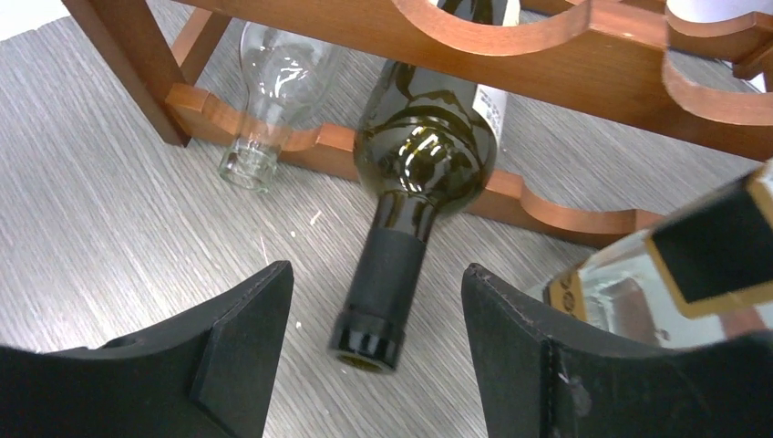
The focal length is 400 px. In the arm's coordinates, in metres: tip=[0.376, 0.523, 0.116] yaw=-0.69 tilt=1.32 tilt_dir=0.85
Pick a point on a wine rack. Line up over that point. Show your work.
Wine rack: pixel (565, 55)
Spot straight below the gripper: (371, 278)
Offset right in the image ≈ 0.060 m
Offset up in the image ≈ 0.062 m
Image right, in the arm's axes = (cos(yaw), sin(yaw)) = (cos(-0.69), sin(-0.69)) = (0.771, -0.637)
Image up, in the arm's axes = (-sin(yaw), cos(yaw)) = (0.637, 0.771)
Move = offset right × image right + offset up × image up = 0.060 × (0.771, -0.637) + 0.062 × (0.637, 0.771) = (0.086, 0.010) m
Target = tip + move = (0.376, 0.523) + (0.086, 0.010) = (0.462, 0.533) m
Length of the move = √(0.086² + 0.010²) = 0.087 m
Lined up before moving (within 0.02 m)? 0.087 ≥ 0.02, so no
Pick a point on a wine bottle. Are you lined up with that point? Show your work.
Wine bottle: pixel (424, 155)
Spot straight below the gripper: (371, 278)
Offset right in the image ≈ 0.023 m
Offset up in the image ≈ 0.058 m
Image right, in the arm's axes = (cos(yaw), sin(yaw)) = (cos(-0.69), sin(-0.69)) = (0.771, -0.637)
Image up, in the arm's axes = (-sin(yaw), cos(yaw)) = (0.637, 0.771)
Move = offset right × image right + offset up × image up = 0.023 × (0.771, -0.637) + 0.058 × (0.637, 0.771) = (0.055, 0.030) m
Target = tip + move = (0.376, 0.523) + (0.055, 0.030) = (0.431, 0.553) m
Length of the move = √(0.055² + 0.030²) = 0.063 m
Lined up (within 0.02 m)? 0.063 ≥ 0.02, so no
